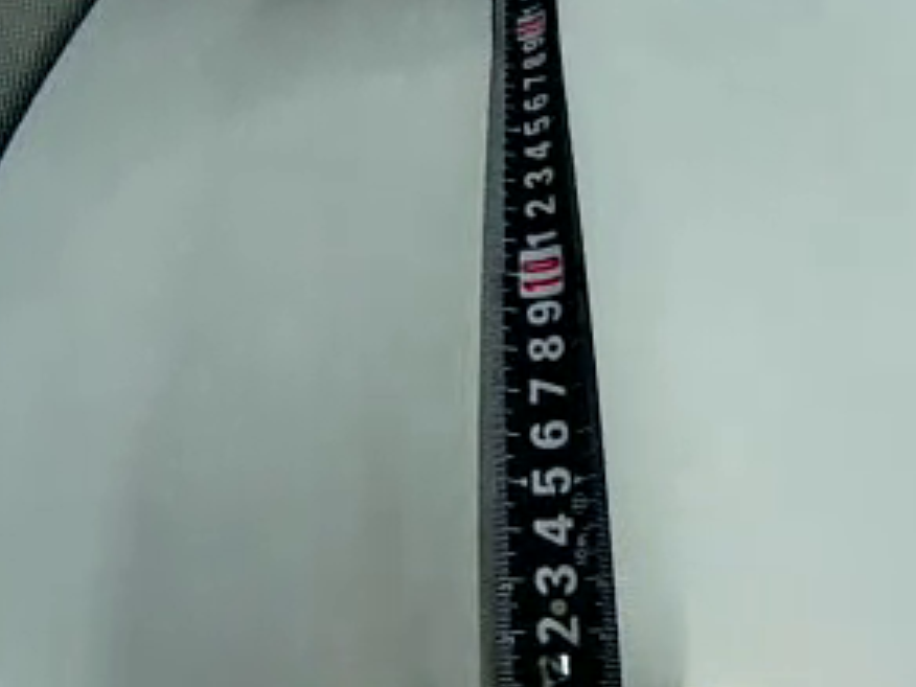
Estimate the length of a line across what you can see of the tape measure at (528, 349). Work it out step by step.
True size ~ 2.3 cm
Opposite edges: (486, 353), (592, 344)
Apparent size = sqrt((592 - 486)**2 + (353 - 344)**2) = 106 px
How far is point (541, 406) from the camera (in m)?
0.136
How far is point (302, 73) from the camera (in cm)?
19.8
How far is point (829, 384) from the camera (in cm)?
15.0
